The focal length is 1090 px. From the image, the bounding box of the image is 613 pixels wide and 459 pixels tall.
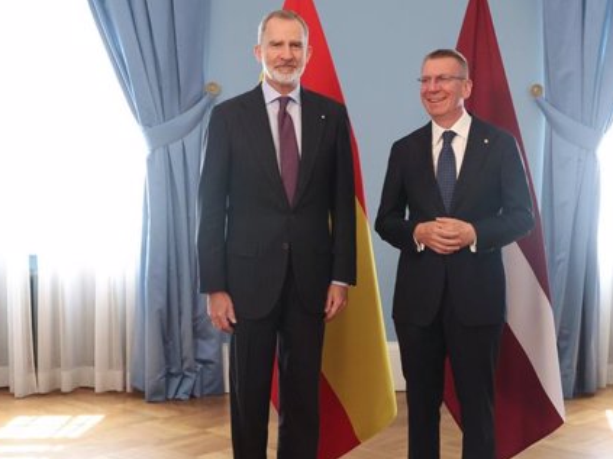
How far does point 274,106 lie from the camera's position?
3.08 m

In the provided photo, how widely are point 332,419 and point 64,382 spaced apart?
6.94 ft

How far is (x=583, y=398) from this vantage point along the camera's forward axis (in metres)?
5.11

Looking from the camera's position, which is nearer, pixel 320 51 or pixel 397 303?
pixel 397 303

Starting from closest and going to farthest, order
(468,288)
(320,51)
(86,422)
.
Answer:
(468,288)
(320,51)
(86,422)

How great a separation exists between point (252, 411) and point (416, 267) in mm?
612

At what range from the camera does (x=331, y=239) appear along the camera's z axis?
3.09 m

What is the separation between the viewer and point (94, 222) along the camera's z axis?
206 inches

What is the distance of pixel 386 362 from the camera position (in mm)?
3482

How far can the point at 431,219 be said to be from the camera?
121 inches

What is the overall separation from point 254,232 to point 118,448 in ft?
5.27

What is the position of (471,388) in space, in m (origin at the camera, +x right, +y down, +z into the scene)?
(0.46, 0.45, 3.02)

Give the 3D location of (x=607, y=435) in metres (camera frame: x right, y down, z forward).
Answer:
(1.24, 0.85, 4.40)

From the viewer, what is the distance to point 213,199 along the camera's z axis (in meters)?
3.01

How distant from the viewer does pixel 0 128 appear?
5168mm

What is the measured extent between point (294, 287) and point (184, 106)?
7.77ft

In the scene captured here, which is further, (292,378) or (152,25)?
(152,25)

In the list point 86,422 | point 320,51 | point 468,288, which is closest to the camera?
point 468,288

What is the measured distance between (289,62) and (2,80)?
8.40 feet

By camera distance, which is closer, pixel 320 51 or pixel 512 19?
pixel 320 51

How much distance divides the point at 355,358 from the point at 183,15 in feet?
7.57

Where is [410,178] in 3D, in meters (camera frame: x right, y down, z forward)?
(0.30, -0.15, 3.12)

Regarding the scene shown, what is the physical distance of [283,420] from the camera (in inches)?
124
